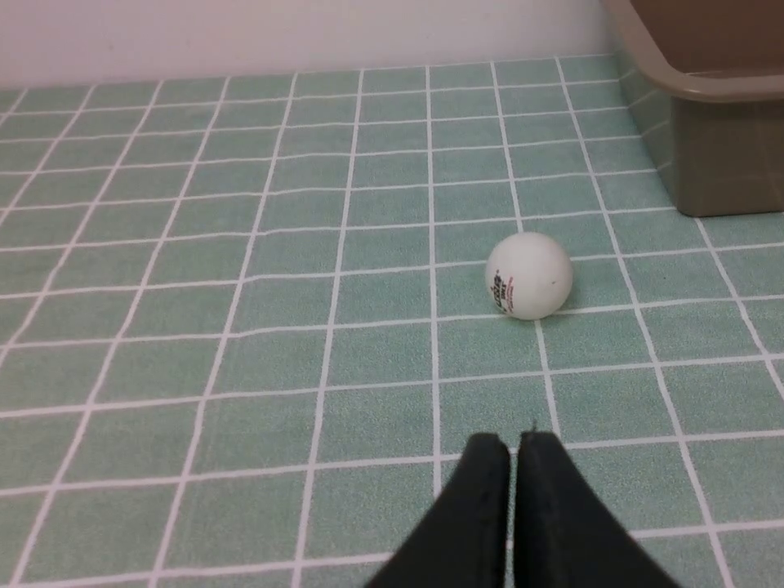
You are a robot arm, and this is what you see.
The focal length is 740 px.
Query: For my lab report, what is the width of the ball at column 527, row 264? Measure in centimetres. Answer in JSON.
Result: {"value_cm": 3.8}
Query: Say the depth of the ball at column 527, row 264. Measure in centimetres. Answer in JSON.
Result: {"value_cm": 31.4}
